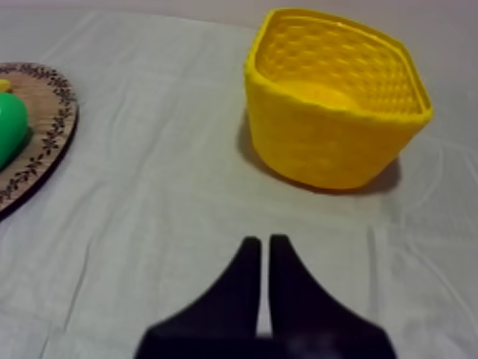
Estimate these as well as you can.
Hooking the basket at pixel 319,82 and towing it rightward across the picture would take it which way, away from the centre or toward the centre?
Away from the centre
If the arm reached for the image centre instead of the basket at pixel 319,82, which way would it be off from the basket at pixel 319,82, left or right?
Left
